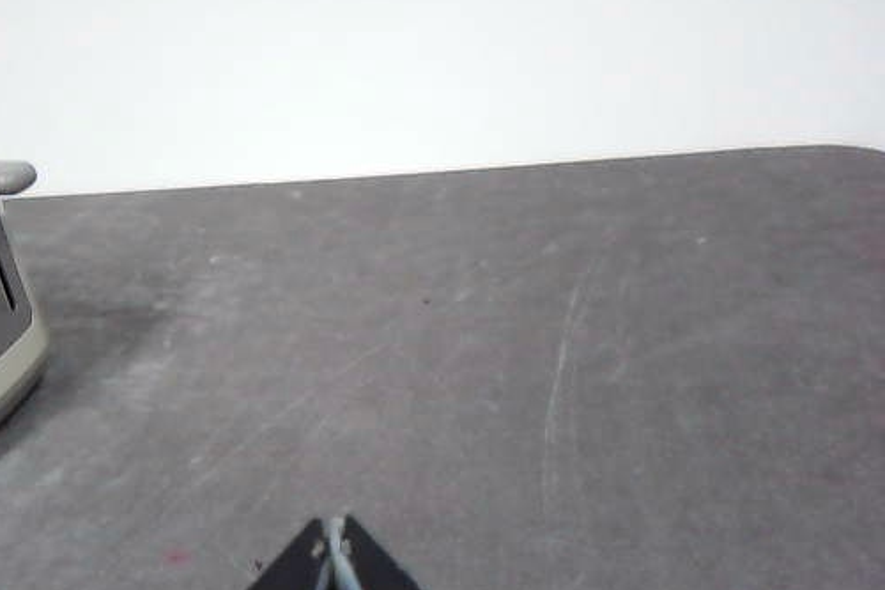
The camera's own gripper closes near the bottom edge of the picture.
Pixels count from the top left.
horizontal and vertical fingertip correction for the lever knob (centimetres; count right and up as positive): -16, +3
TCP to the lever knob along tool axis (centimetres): 29
